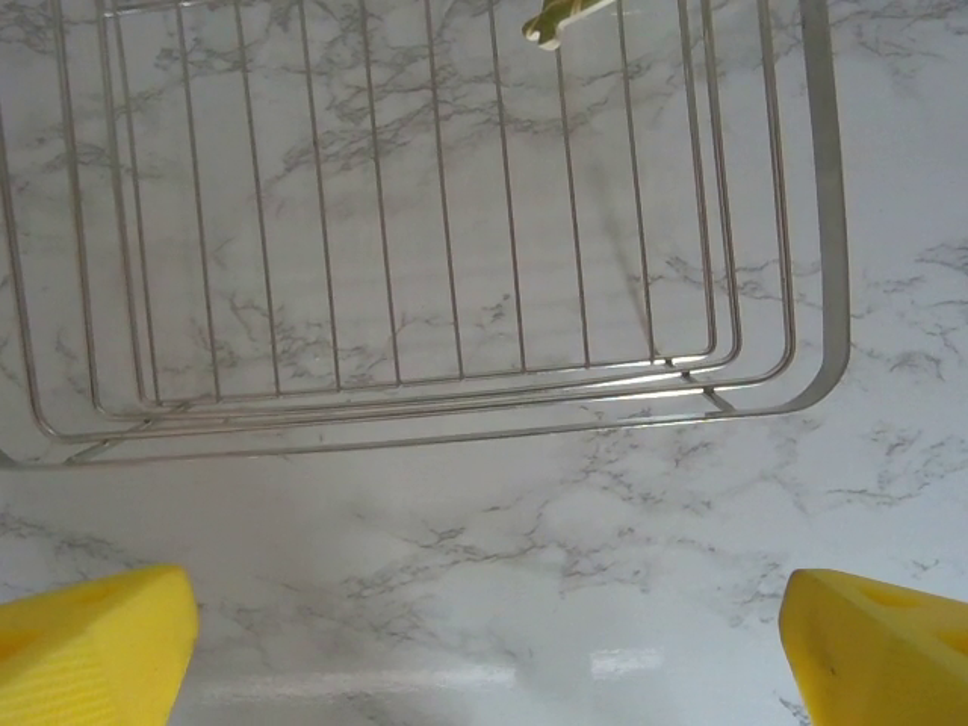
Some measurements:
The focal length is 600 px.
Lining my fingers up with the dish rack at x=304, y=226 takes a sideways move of 10cm left.
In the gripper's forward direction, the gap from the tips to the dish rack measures 24cm.
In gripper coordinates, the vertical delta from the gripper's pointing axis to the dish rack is 1cm up.
